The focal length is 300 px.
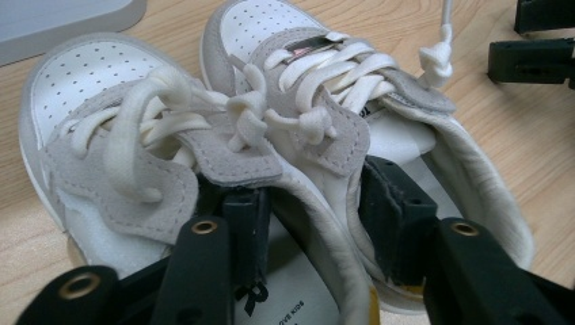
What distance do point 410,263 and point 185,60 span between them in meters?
0.149

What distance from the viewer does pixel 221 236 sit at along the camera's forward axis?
63 mm

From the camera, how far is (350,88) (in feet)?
0.297

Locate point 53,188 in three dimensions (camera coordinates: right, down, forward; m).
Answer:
(-0.068, 0.008, 0.085)

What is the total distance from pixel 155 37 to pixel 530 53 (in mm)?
211

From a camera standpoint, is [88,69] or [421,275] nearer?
[421,275]

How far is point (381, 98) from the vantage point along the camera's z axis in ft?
0.302

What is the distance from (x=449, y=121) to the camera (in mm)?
92

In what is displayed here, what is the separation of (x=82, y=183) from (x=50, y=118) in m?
0.044

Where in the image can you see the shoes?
(224, 136)

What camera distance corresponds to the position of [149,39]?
164 mm

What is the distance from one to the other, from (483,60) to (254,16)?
6.41 inches

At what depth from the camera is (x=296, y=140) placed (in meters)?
0.083

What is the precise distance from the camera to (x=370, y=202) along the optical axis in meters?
0.086

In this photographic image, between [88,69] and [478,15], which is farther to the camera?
[478,15]

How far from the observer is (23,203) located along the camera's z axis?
0.125m

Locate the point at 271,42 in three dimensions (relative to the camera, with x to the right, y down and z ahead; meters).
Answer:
(-0.006, -0.049, 0.119)

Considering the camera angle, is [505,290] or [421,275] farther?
[421,275]
